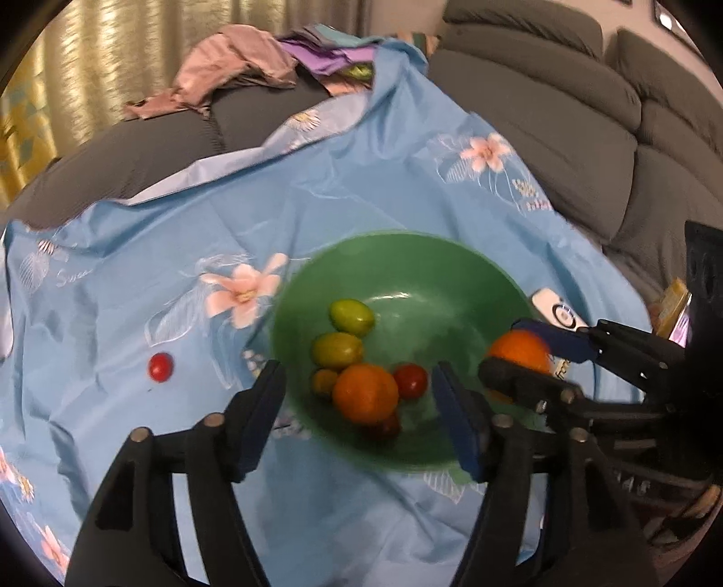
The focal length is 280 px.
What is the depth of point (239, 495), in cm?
16.3
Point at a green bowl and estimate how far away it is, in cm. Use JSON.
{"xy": [440, 302], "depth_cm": 27.3}
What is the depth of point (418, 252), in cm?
25.9
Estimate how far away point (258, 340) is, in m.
0.221
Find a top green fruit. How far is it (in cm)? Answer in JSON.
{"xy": [352, 316], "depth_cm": 24.7}
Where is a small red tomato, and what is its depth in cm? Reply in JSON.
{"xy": [410, 378], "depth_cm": 20.7}
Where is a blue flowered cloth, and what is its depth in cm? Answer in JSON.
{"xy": [181, 274], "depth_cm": 30.6}
